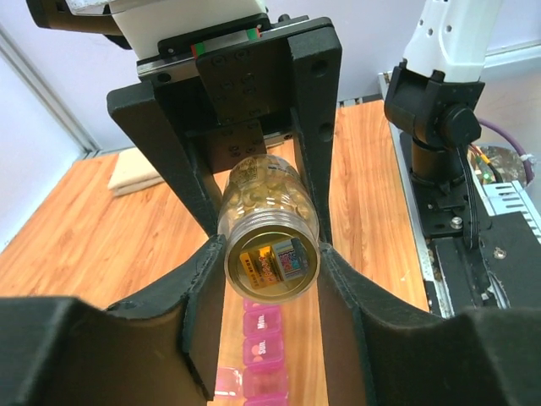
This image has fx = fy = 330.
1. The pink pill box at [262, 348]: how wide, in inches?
1.6
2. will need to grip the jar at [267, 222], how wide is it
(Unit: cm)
4.6
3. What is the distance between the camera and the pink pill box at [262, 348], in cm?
31.7
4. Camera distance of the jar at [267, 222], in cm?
13.2
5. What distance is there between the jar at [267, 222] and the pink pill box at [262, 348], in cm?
22.7
